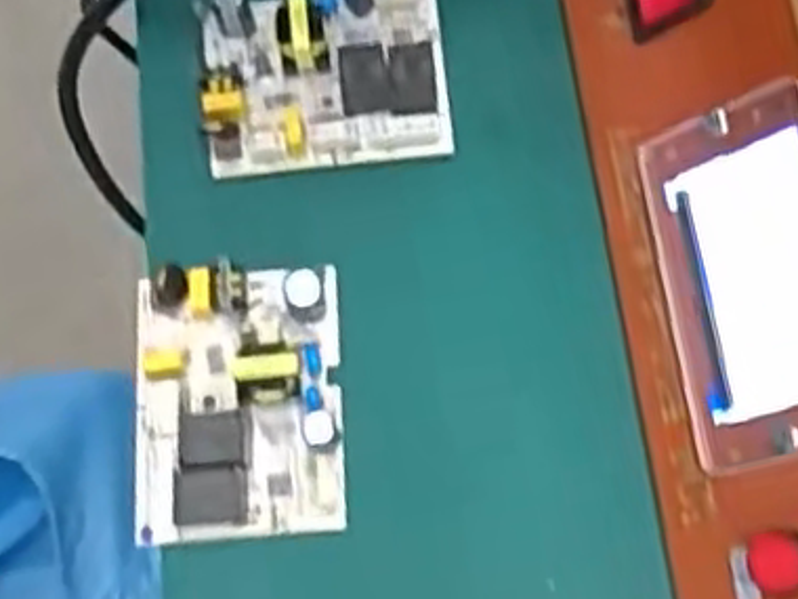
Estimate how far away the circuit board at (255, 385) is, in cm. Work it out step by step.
Endpoints: (229, 262), (229, 539)
Real size ~ 8.3 cm
Size in the image = 539 - 262 = 277 px
Focal length ~ 1260 px
Distance = focal length * real size / size in the image = 1260 * 8.3 / 277 = 37.8 cm
